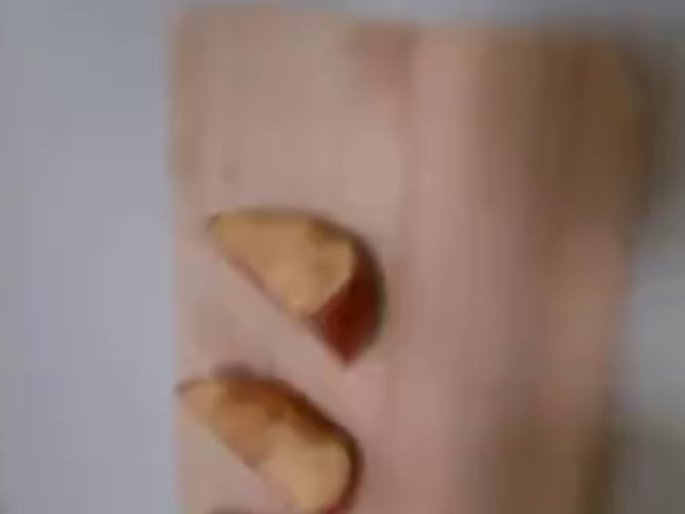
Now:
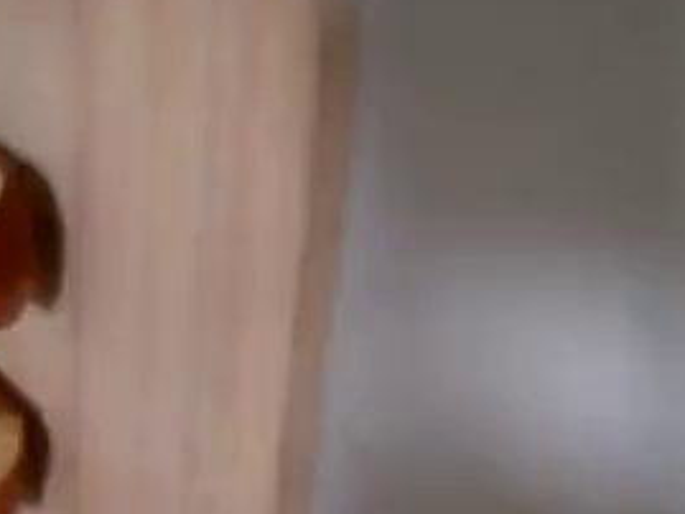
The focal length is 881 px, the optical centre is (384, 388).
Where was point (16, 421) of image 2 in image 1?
[340, 445]
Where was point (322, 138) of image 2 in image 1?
[632, 204]
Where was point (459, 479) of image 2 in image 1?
out of view
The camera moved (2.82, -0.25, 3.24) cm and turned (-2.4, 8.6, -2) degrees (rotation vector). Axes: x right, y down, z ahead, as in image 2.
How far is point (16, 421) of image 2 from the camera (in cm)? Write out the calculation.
In image 1: (340, 445)
Lens distortion: small
Corrected for the turn = (340, 445) rotated by (2.4, -8.6, 2) degrees = (204, 405)
Shift in x = 204 - 16 = 188 px
Pixels from centre = 204 - 384 = -180 px
Depth = (focal length · move right - pixels from centre · move ahead) / shift = (881 · 2.82 - (-180) · 3.24) / 188 = (2484.42 - (-583.2)) / 188 = 3067.62 / 188 = 16.3 cm
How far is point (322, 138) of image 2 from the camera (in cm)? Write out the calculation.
In image 1: (632, 204)
Lens distortion: small
Corrected for the turn = (632, 204) rotated by (2.4, -8.6, 2) degrees = (502, 178)
Shift in x = 502 - 322 = 180 px
Pixels from centre = 502 - 384 = 118 px
Depth = (focal length · move right - pixels from centre · move ahead) / shift = (881 · 2.82 - 118 · 3.24) / 180 = (2484.42 - 382.32) / 180 = 2102.1 / 180 = 11.7 cm
